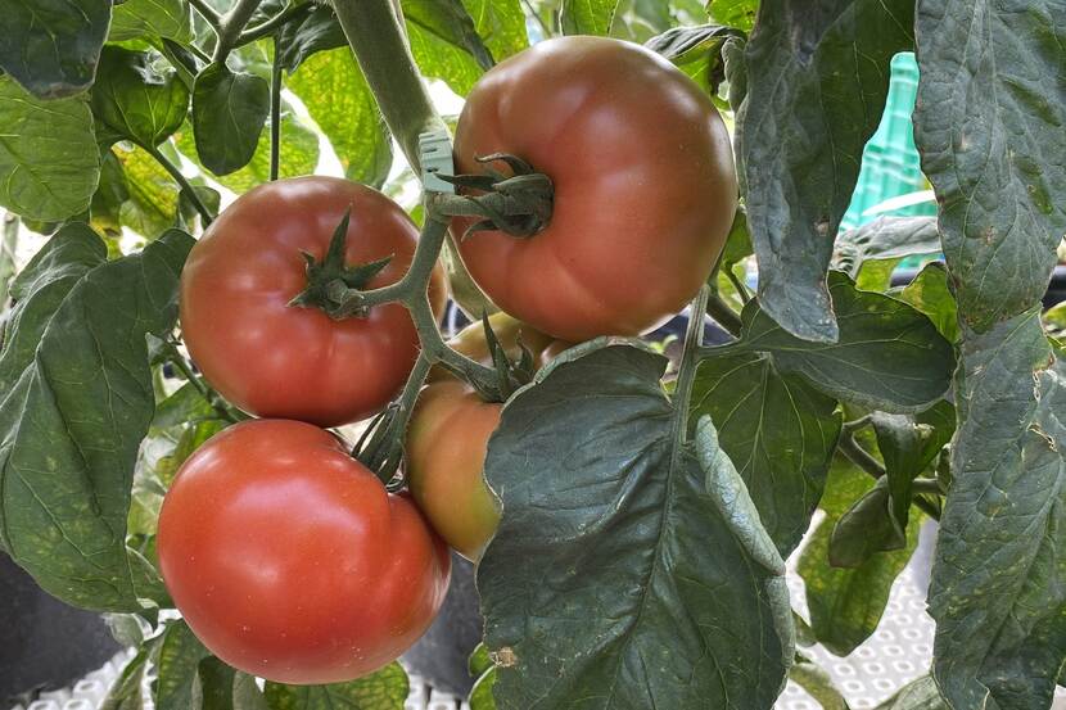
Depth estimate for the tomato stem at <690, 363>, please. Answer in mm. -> The tomato stem at <690, 363> sits about 460mm away.
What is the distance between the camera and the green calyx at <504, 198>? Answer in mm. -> Roughly 407mm.
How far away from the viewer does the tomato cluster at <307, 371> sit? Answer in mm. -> Roughly 451mm from the viewpoint.
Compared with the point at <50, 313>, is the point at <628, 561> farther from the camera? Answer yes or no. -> No.
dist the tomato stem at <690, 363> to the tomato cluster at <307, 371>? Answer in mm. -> They're about 109mm apart.
